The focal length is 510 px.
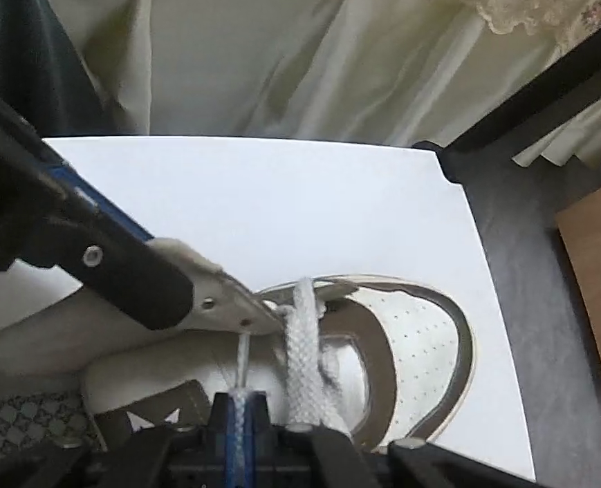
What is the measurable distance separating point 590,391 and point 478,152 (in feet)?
2.639

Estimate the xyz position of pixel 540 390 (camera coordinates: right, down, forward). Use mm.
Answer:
(443, 254, 841)

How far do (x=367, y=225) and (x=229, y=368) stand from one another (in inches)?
6.44

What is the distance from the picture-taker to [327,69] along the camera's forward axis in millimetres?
449

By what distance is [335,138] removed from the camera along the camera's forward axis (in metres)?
0.587

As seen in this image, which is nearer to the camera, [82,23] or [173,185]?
[173,185]

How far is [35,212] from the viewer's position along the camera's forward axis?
0.084 meters

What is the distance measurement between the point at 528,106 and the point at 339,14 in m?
0.182

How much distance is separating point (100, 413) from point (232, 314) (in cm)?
6.0

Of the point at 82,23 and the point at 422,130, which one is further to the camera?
the point at 422,130

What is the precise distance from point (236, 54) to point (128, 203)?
22.2cm

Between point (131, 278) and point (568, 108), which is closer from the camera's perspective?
point (131, 278)

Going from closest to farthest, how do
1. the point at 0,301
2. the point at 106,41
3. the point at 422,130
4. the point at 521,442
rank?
the point at 0,301
the point at 521,442
the point at 106,41
the point at 422,130

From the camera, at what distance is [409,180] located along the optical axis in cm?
33.8

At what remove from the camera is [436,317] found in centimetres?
23.3

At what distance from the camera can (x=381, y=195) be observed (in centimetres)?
32.3

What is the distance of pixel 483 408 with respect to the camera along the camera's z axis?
0.297 m

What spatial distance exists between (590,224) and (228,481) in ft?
3.129

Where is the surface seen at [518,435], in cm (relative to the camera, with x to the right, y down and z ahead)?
(14.7, 12.1, 30.2)

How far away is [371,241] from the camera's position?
307 mm

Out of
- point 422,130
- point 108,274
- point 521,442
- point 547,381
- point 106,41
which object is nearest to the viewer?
point 108,274

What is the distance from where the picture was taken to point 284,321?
0.554ft

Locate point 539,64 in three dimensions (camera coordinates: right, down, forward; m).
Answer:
(0.299, -0.223, 0.563)
